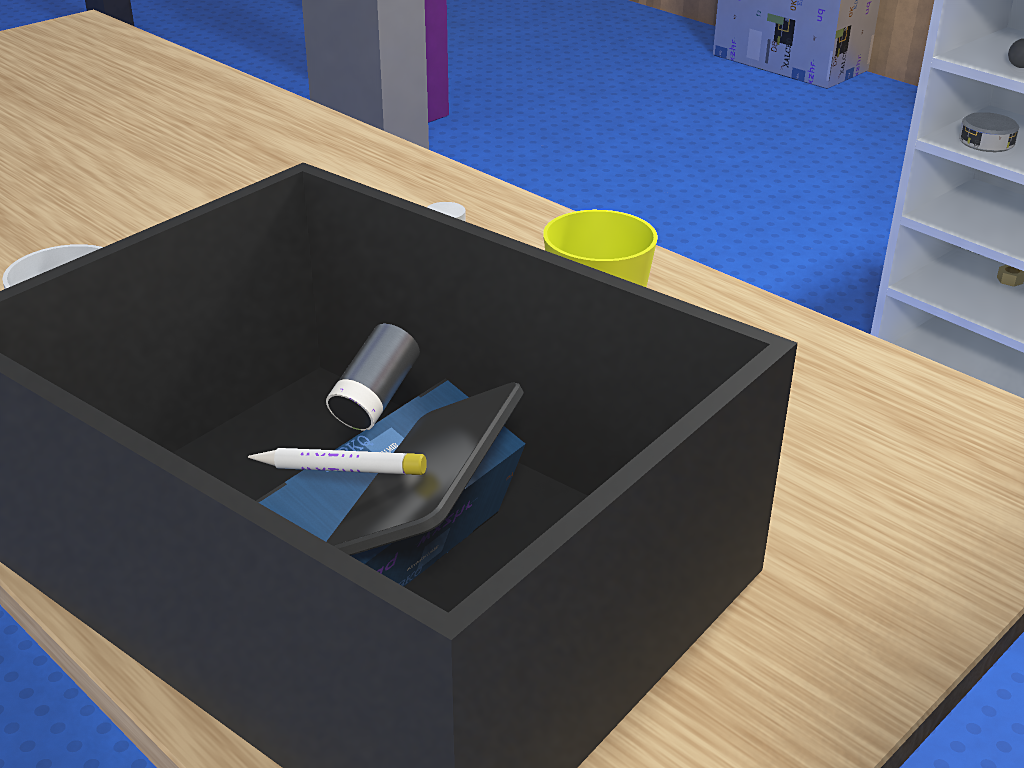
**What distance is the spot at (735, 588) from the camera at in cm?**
The depth is 77.4 centimeters.

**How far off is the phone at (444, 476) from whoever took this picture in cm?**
About 66.4 centimeters from the camera.

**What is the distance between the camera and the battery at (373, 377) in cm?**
It's 76.1 centimeters away.

